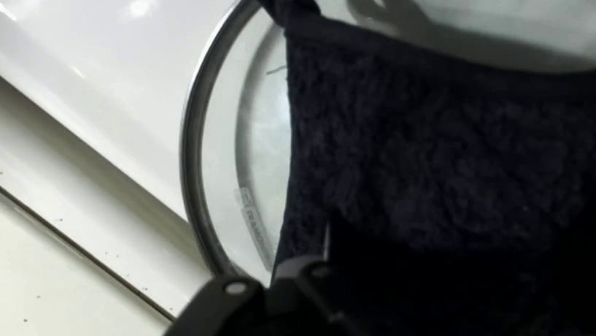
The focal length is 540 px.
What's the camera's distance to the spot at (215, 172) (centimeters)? approx. 23.7 cm
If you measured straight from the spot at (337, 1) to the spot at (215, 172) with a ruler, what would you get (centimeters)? approx. 8.9 cm
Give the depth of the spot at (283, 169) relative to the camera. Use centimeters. approx. 23.2 cm
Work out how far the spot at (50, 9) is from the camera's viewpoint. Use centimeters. approx. 22.0 cm
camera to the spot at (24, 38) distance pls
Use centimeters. approx. 22.7 cm
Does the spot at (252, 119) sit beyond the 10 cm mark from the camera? yes
